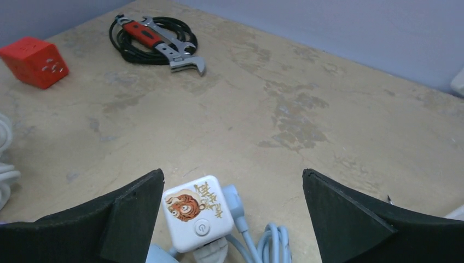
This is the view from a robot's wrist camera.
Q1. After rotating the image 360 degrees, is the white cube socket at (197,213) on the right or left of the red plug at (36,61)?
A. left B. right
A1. B.

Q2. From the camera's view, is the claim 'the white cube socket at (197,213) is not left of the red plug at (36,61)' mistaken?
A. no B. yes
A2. A.

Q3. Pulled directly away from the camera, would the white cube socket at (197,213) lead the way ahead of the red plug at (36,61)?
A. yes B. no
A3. B.

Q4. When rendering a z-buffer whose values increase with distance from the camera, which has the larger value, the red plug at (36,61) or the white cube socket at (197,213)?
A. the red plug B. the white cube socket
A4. A.

